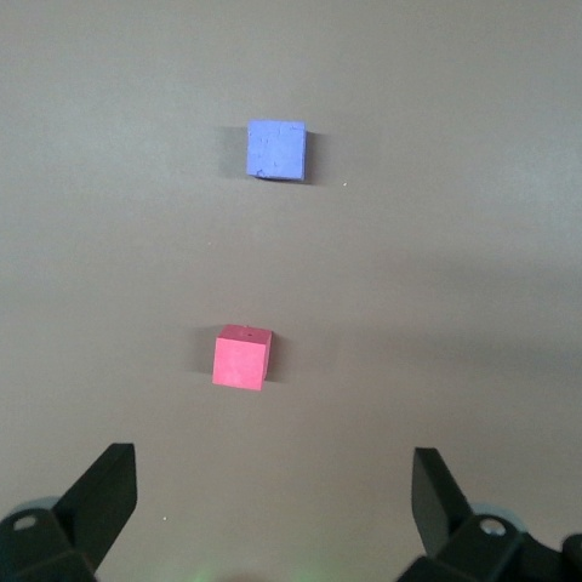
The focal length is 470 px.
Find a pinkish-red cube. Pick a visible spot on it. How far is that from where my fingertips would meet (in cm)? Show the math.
Where the fingertips would meet: pixel (275, 473), depth ≈ 16.4 cm
Pinkish-red cube: pixel (240, 357), depth ≈ 55.9 cm
Forward = object depth - fingertip depth = 55.9 - 16.4 = 39.5 cm
Right of the fingertips ≈ -6.5 cm
Down from the fingertips ≈ 1.0 cm
Total distance = √(forward² + right² + down²) = √(39.5² + (-6.5)² + 1.0²) = 40.0 cm
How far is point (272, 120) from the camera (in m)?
0.502
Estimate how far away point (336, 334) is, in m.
0.607
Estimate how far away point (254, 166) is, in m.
0.514
